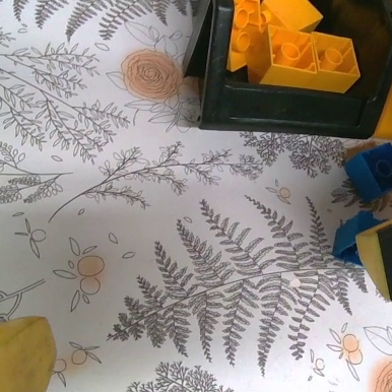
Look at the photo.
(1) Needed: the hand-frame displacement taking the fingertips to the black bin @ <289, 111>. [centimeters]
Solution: right by 2.6 centimetres, up by 0.9 centimetres, forward by 16.6 centimetres
